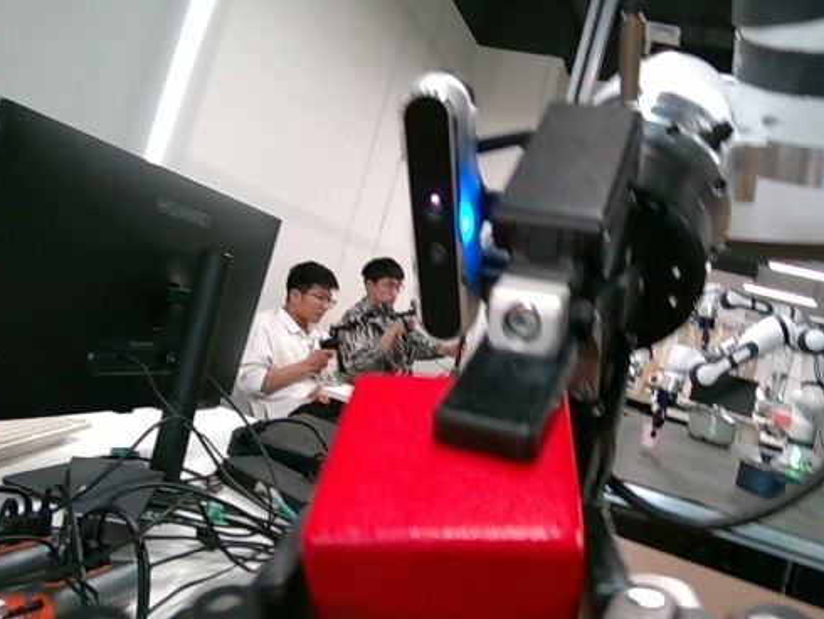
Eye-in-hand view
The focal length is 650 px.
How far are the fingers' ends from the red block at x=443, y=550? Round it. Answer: 0.05 metres
